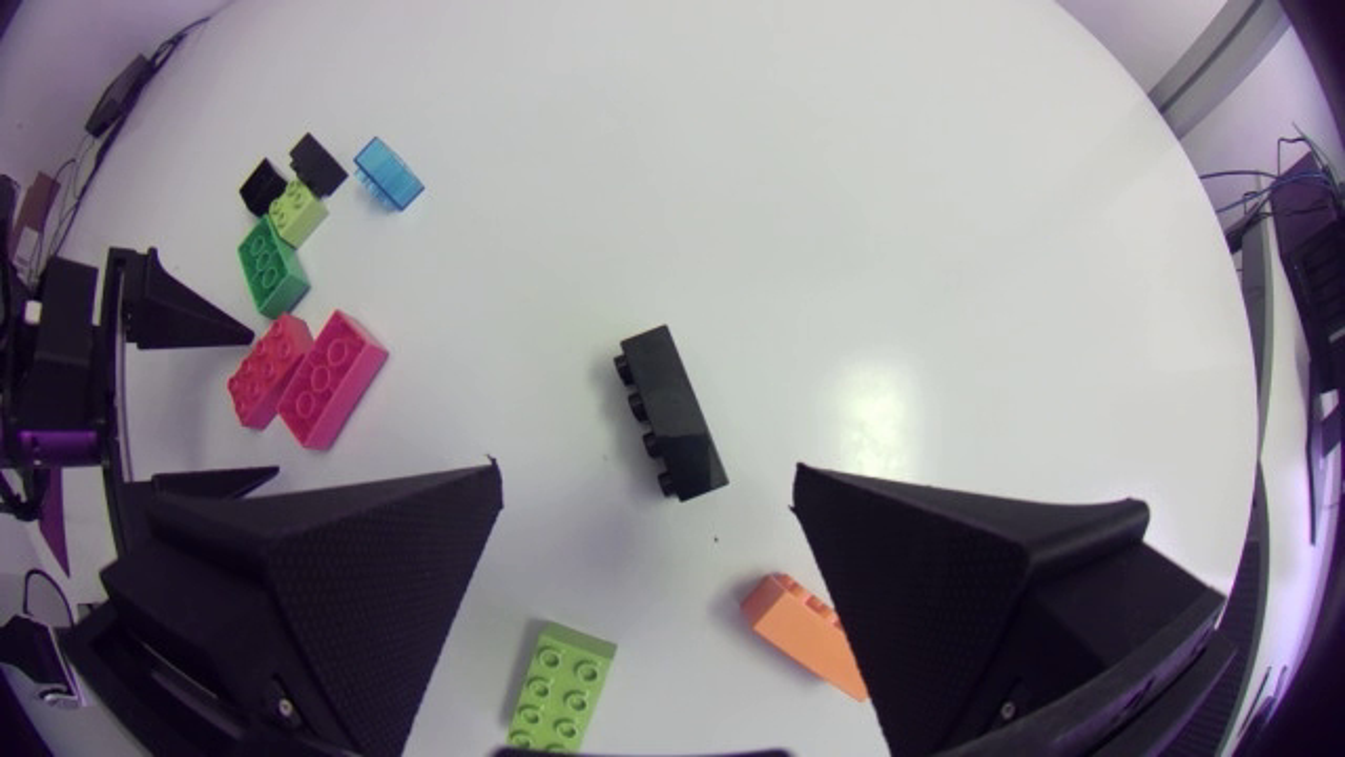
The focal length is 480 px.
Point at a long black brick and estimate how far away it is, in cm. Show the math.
Position in the image: (673, 411)
Edges: (638, 336), (699, 495)
Size in the image = √((699 - 638)² + (495 - 336)²) = 170 px
Actual size ≈ 6.2 cm
Distance from the camera = focal length · actual size / size in the image = 480 · 6.2 / 170 = 17.5 cm
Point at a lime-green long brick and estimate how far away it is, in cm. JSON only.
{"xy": [562, 684], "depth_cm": 15.8}
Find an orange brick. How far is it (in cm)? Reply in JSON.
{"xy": [801, 629], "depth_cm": 14.9}
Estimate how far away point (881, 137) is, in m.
0.232
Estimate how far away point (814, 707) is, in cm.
16.6
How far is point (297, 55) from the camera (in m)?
0.288
